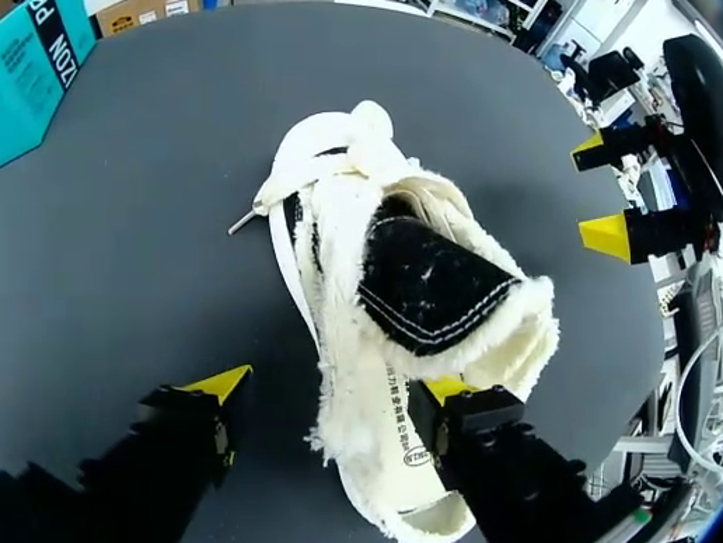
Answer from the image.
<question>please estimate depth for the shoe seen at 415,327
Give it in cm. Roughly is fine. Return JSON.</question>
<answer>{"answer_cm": 7}</answer>
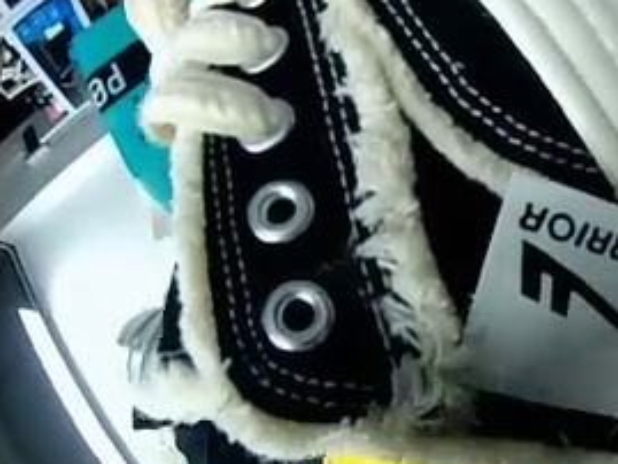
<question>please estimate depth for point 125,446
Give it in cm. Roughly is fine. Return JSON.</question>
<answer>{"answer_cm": 265}</answer>
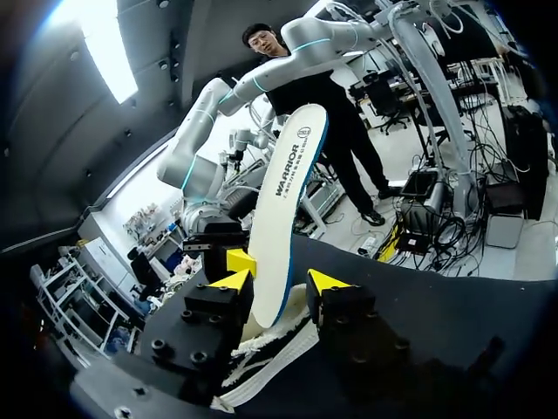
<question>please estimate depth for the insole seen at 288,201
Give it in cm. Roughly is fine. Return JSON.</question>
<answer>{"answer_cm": 16}</answer>
